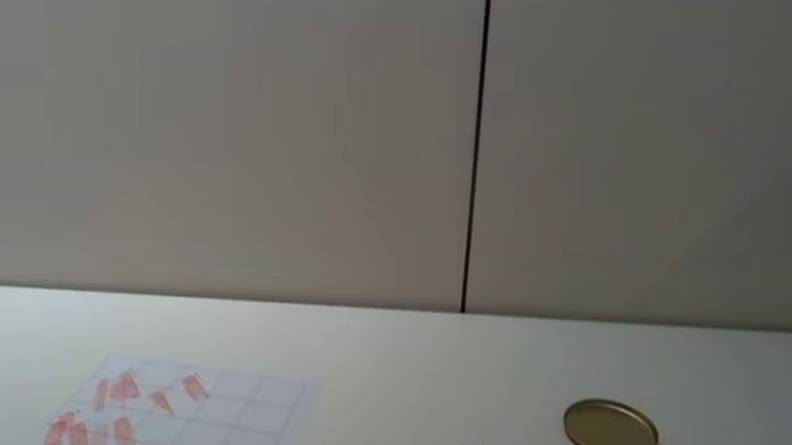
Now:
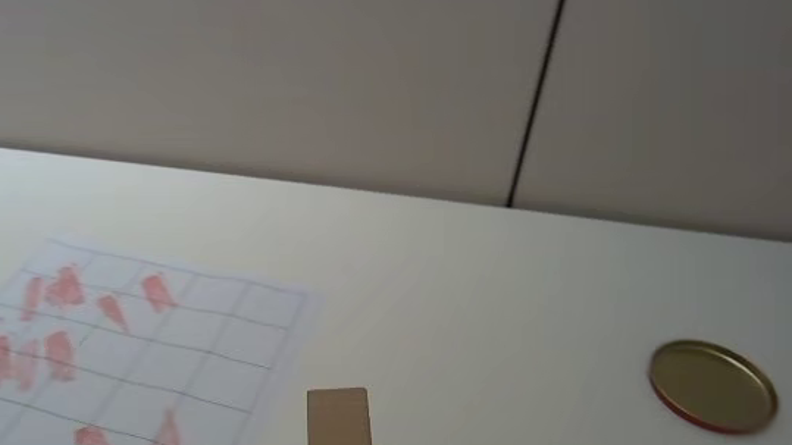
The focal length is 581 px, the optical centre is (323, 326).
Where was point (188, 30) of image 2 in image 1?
[215, 202]
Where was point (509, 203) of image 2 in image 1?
[462, 308]
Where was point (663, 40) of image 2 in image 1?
[545, 191]
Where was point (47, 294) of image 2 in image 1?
[112, 392]
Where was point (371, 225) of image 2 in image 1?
[354, 332]
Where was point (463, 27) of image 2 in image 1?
[407, 190]
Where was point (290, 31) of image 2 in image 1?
[287, 199]
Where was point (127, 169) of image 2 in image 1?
[167, 301]
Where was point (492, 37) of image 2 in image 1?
[428, 195]
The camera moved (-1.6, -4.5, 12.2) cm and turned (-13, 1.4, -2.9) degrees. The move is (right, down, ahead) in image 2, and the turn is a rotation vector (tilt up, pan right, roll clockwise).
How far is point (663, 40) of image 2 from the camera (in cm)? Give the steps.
Match in image 1: (545, 191)
Lens distortion: small
Without the rotation = (545, 191) rotated by (13, -1.4, 2.9) degrees = (557, 56)
Shift in x = 557 - 663 = -106 px
Pixels from centre = 557 - 323 = 234 px
Depth = (focal length * move right - pixels from centre * move ahead) / shift = (581 * (-1.6) - 234 * 12.2) / (-106) = (-929.6 - 2854.8) / (-106) = -3784.4 / (-106) = 35.7 cm
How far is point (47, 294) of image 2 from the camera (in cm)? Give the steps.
Match in image 1: (112, 392)
Lens distortion: small
Without the rotation = (112, 392) rotated by (13, -1.4, 2.9) degrees = (96, 248)
Shift in x = 96 - 47 = 49 px
Pixels from centre = 96 - 323 = -227 px
Depth = (focal length * move right - pixels from centre * move ahead) / shift = (581 * (-1.6) - (-227) * 12.2) / 49 = (-929.6 - (-2769.4)) / 49 = 1839.8 / 49 = 37.5 cm
